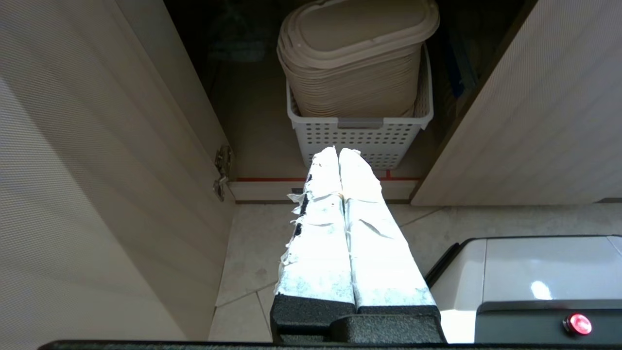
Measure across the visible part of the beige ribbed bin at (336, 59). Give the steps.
Real size ≈ 22.6 cm
Edges: (279, 59), (420, 59)
Apparent size = 420 - 279 = 141 px
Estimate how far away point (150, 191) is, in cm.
37.2
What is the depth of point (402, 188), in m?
0.68
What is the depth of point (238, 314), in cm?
65.1
